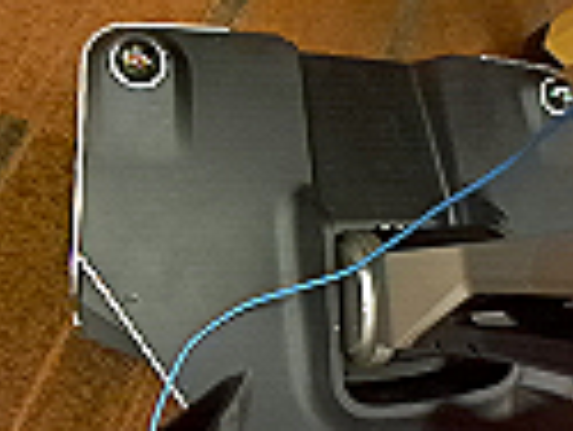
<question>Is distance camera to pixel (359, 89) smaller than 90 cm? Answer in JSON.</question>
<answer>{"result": true}</answer>
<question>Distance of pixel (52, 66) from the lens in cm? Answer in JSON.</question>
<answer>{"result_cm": 68.0}</answer>
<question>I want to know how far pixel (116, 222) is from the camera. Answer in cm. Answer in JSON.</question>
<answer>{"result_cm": 39.4}</answer>
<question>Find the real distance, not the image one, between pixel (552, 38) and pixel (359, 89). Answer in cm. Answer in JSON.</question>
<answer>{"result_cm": 58.8}</answer>
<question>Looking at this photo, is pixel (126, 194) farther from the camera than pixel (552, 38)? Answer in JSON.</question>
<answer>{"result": false}</answer>
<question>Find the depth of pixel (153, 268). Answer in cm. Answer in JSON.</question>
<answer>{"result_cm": 39.0}</answer>
